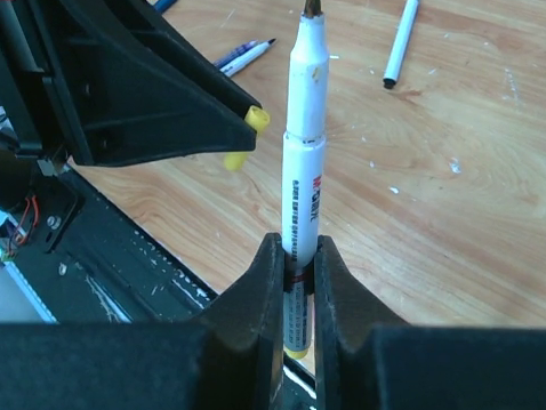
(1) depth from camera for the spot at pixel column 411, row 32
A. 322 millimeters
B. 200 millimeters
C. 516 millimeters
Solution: A
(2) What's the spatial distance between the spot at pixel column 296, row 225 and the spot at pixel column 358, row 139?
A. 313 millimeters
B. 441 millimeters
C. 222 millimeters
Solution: C
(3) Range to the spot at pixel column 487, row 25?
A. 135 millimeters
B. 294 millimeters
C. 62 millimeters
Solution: B
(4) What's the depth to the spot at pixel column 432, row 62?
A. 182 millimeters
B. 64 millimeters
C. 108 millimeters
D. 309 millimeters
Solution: D
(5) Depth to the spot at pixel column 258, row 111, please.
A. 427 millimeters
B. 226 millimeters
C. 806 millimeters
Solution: B
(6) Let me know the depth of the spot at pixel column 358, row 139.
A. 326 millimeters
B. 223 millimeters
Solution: A
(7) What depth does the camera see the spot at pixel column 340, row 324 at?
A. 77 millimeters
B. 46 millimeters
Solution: A
